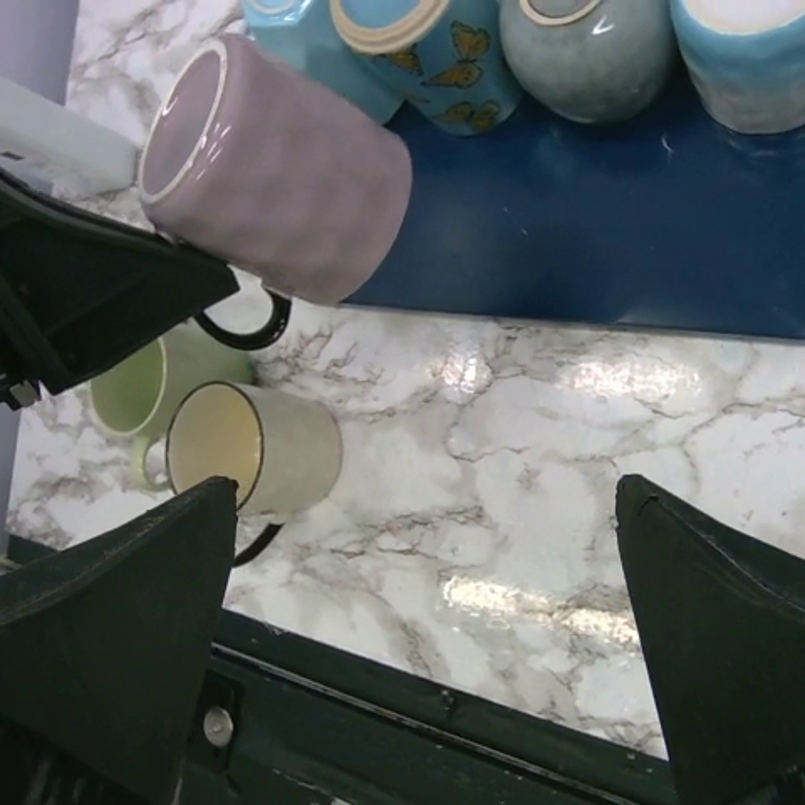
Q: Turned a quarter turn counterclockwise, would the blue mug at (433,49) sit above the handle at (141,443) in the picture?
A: yes
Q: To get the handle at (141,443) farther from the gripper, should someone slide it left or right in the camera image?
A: left
